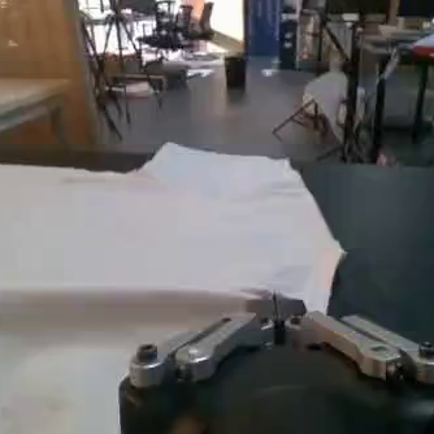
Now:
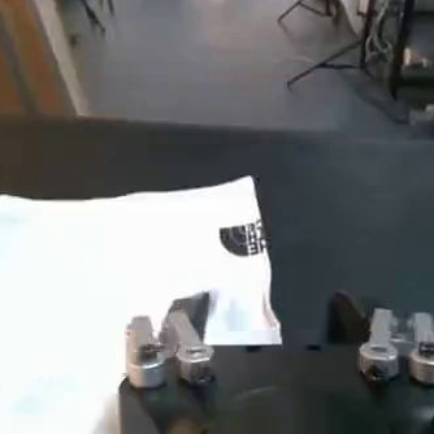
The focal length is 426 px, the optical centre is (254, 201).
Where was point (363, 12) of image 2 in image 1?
[341, 123]
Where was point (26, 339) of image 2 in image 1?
[125, 223]
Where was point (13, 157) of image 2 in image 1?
[102, 167]
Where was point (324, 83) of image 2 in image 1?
hidden
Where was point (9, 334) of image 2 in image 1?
[116, 222]
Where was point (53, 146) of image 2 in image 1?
[125, 162]
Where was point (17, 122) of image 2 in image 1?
[100, 153]
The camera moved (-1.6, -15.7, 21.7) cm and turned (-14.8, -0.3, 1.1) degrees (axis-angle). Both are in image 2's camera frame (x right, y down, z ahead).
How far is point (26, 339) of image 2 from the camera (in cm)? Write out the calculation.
Same point in image 1: (125, 223)
Lens distortion: small
Corrected for the turn = (125, 223) rotated by (14.8, 0.3, -1.1) degrees = (124, 114)
Disparity in y = 114 − 339 = -225 px
Pixels from centre = 114 − 201 = -87 px
Depth = (focal length × move down − pixels from centre × move ahead) / disparity = (426 × (-15.7) − (-87) × 21.7) / (-225) = (-6688.2 − (-1887.9)) / (-225) = -4800.3 / (-225) = 21.3 cm
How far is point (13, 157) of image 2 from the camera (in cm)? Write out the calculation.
Same point in image 1: (102, 167)
Lens distortion: small
Corrected for the turn = (102, 167) rotated by (14.8, 0.3, -1.1) degrees = (94, 55)
Disparity in y = 55 − 157 = -102 px
Pixels from centre = 55 − 201 = -146 px
Depth = (focal length × move down − pixels from centre × move ahead) / disparity = (426 × (-15.7) − (-146) × 21.7) / (-102) = (-6688.2 − (-3168.2)) / (-102) = -3520 / (-102) = 34.5 cm
